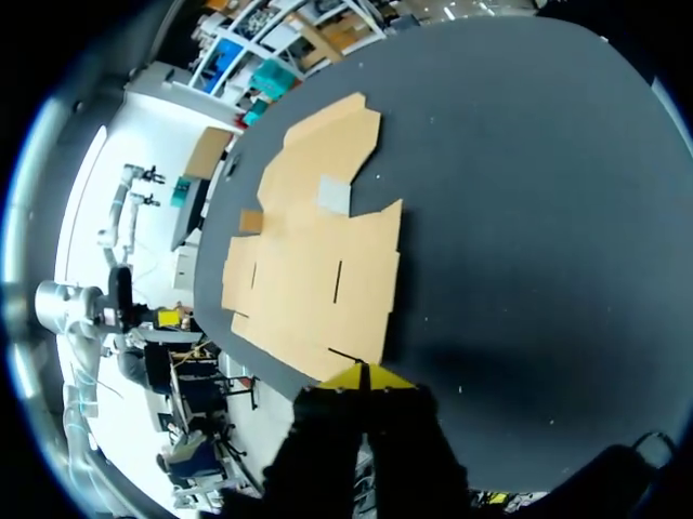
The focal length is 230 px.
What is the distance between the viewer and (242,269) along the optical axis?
373 mm

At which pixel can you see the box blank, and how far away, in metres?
(309, 254), 0.268 metres

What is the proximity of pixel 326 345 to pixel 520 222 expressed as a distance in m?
0.21

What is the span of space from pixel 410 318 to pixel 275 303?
198 mm

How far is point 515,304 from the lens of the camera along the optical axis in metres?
0.14

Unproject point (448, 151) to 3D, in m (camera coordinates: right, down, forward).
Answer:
(0.082, -0.119, 0.179)

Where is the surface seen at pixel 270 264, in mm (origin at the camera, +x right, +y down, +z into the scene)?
(-137, -20, 321)

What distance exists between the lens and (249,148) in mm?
519

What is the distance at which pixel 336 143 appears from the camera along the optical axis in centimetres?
27.3

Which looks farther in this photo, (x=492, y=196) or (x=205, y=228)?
(x=205, y=228)

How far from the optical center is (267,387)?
1.63 metres

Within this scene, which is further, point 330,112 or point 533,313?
point 330,112

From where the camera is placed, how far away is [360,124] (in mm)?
251

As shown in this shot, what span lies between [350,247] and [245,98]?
3674 millimetres

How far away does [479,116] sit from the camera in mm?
161

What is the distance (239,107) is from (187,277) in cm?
254.3

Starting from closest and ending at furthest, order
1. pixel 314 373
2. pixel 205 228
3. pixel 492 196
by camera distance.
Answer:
pixel 492 196
pixel 314 373
pixel 205 228

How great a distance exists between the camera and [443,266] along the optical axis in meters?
0.17
